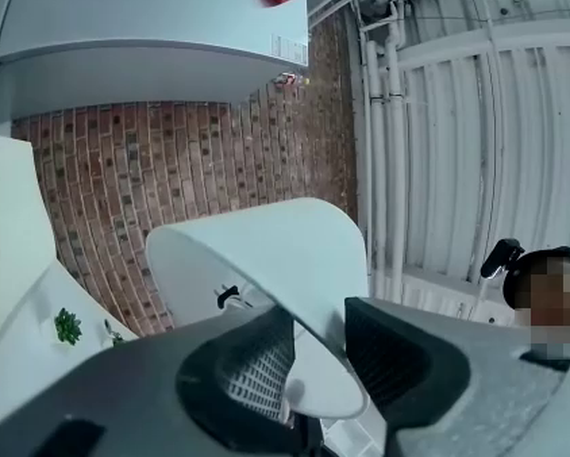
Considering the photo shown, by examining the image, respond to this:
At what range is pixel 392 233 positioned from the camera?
1.641 m

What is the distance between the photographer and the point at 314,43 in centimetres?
116.7

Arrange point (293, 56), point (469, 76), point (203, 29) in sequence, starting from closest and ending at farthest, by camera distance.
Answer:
1. point (203, 29)
2. point (293, 56)
3. point (469, 76)

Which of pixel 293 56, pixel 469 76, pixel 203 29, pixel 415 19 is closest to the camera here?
pixel 203 29

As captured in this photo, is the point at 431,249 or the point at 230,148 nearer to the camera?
the point at 230,148

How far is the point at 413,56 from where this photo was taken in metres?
1.077

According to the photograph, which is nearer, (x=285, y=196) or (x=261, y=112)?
(x=261, y=112)

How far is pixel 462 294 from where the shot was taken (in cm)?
131.6

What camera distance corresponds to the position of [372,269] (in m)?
1.849

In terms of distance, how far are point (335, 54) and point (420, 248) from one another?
195.8 centimetres

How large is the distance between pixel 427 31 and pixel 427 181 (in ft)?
4.643

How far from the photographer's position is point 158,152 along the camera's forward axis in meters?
0.896

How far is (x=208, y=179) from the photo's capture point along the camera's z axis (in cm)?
106.2

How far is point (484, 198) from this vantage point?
114.0 cm

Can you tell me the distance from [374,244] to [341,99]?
131.0 cm

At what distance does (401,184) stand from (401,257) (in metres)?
0.631

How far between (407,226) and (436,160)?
0.714 meters

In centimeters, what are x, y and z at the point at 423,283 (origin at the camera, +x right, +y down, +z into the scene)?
(125.5, 54.8, 162.1)

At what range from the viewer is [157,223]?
97.3 cm

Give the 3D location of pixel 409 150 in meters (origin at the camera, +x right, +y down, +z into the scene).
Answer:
(1.141, -0.703, 1.564)

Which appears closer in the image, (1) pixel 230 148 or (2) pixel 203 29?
(2) pixel 203 29

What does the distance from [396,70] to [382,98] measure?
0.782 feet

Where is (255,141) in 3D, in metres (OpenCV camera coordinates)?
(-0.183, -0.512, 1.149)
